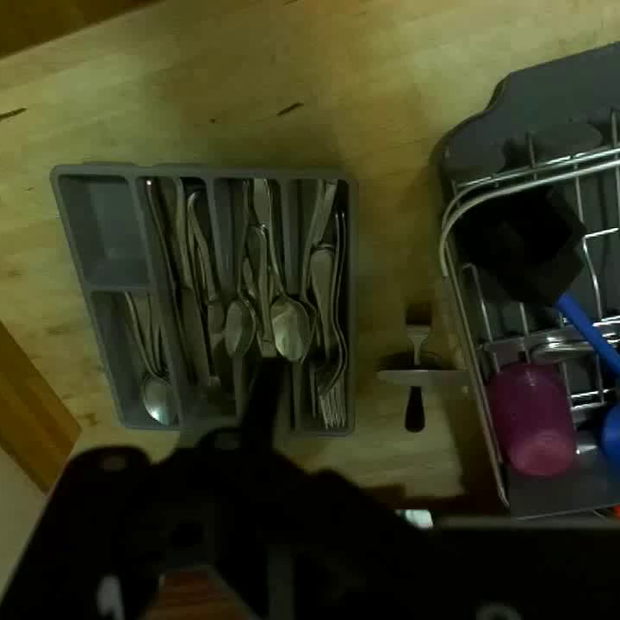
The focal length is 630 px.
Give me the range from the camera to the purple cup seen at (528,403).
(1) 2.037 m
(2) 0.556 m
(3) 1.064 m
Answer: (2)
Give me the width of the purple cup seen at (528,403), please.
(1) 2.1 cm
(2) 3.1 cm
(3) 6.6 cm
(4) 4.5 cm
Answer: (3)
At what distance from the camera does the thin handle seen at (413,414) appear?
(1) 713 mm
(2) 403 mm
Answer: (1)
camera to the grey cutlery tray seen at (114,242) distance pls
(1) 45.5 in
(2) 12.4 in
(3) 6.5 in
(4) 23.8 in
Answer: (4)
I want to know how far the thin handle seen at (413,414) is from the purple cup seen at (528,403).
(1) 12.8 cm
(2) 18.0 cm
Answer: (2)
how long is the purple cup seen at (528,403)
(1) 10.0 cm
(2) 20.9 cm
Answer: (1)
